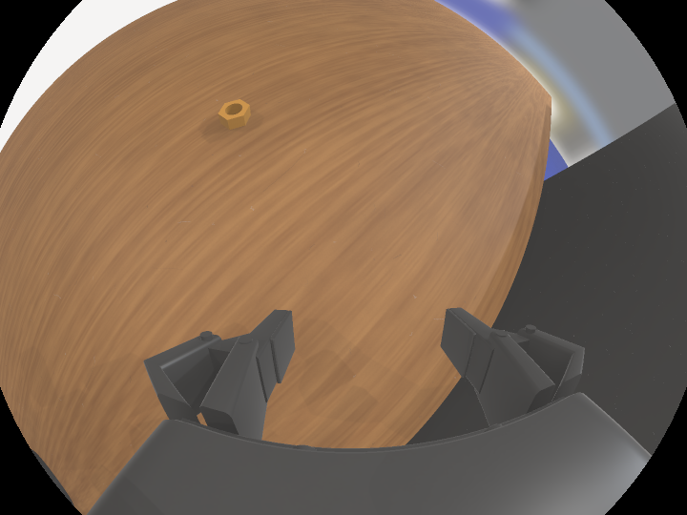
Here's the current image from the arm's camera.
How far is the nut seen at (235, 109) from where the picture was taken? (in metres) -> 0.123 metres
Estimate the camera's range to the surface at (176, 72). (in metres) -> 0.124 metres
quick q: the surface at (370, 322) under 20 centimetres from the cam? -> Yes
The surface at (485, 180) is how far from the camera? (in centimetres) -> 16.9 centimetres
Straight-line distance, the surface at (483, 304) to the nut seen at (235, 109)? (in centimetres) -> 22.4 centimetres
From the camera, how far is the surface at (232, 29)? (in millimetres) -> 151 millimetres
